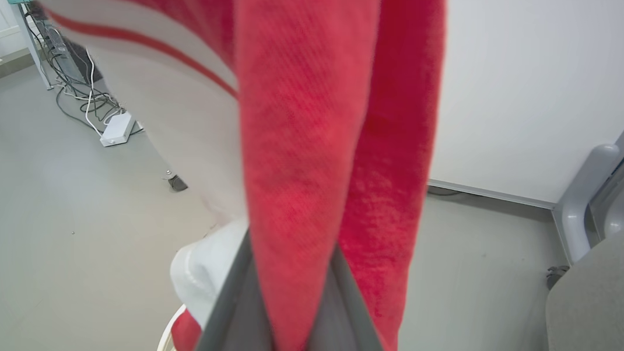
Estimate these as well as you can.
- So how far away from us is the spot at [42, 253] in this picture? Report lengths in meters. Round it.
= 0.68
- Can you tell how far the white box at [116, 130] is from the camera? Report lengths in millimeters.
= 1046
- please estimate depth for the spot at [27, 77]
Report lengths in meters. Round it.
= 1.67
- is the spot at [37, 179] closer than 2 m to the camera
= yes
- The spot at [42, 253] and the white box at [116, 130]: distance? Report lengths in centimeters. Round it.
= 53
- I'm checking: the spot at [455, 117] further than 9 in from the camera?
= yes
